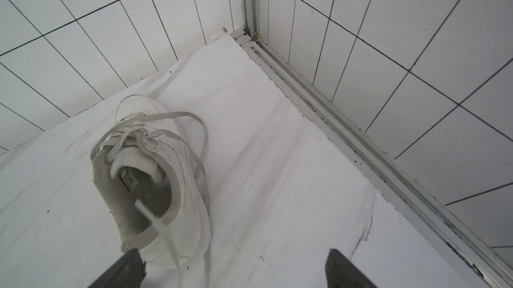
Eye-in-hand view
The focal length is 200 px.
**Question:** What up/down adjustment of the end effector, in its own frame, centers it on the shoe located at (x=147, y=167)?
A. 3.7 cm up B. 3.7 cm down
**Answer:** B

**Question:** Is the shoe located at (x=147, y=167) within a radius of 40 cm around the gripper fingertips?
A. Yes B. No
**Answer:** A

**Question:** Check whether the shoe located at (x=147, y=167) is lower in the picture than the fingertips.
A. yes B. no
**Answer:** B

